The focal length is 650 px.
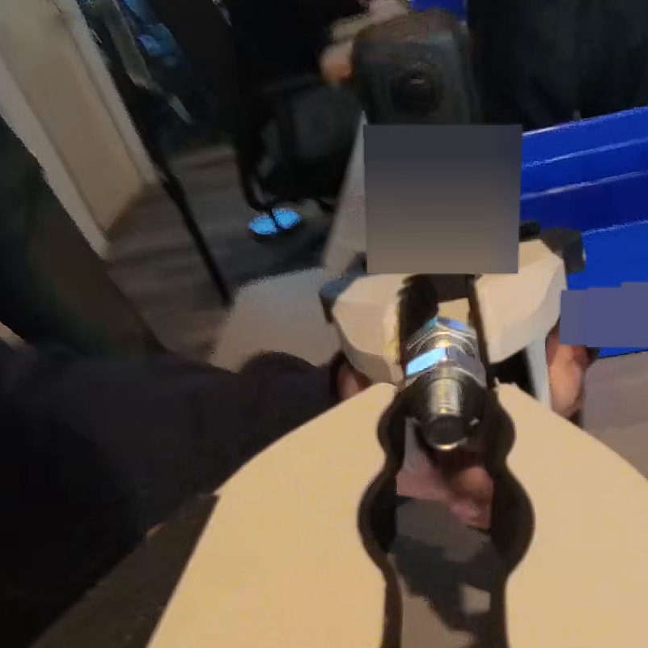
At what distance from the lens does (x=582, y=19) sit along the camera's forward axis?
3.851ft

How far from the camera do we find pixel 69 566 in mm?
381

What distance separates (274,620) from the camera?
73 mm

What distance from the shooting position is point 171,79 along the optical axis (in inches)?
194.09

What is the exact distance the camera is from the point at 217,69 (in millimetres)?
2083

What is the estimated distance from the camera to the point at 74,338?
1.12 m

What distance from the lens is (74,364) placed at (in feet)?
1.37
